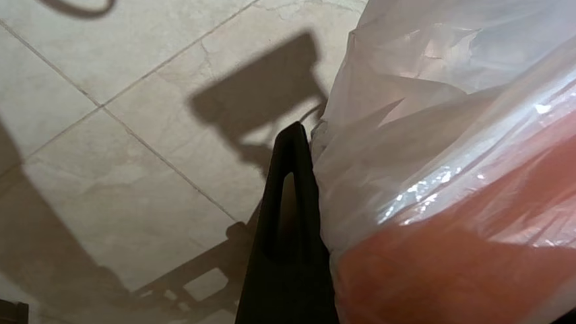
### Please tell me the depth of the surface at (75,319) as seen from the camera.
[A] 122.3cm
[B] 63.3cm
B

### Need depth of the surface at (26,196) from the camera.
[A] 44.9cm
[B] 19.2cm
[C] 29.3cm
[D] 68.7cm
A

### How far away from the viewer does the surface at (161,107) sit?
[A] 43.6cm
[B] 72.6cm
A

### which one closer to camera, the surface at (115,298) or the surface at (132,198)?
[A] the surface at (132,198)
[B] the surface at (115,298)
A

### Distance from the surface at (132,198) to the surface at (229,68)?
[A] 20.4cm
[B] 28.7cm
A

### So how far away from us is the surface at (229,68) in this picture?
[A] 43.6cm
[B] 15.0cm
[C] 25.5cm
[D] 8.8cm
A

